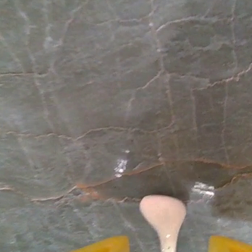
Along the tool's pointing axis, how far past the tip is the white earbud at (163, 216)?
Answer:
0.009 meters
